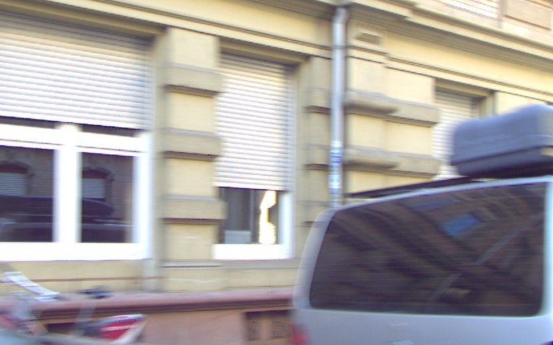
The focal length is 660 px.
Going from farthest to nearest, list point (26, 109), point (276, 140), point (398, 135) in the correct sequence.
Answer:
point (398, 135), point (276, 140), point (26, 109)

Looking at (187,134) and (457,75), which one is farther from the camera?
(457,75)

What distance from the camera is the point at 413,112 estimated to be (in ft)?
30.6

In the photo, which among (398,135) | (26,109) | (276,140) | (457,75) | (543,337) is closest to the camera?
(543,337)

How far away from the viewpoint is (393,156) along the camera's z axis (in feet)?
28.4

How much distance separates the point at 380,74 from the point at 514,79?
2958 millimetres

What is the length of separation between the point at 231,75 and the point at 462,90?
4.20 meters

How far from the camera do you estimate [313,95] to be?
27.0 ft

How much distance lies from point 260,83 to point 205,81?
1.25m

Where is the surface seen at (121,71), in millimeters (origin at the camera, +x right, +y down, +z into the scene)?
(-1632, -1023, 6859)

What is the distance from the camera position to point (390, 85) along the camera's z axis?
9146mm

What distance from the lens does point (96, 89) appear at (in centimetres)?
661

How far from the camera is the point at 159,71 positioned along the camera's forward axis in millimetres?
6857

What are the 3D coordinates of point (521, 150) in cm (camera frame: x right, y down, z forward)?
(115, -9, 354)

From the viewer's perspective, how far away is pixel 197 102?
7.10 m

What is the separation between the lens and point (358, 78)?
8573 millimetres

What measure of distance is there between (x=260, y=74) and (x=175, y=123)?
168 centimetres

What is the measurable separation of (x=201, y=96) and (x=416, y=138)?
3.48 meters

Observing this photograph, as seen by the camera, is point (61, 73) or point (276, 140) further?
point (276, 140)

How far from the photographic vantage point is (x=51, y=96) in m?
6.27

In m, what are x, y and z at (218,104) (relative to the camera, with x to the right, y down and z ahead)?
(-0.69, -0.74, 7.65)

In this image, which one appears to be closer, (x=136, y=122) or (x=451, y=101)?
(x=136, y=122)

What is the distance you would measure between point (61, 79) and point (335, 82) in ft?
11.2
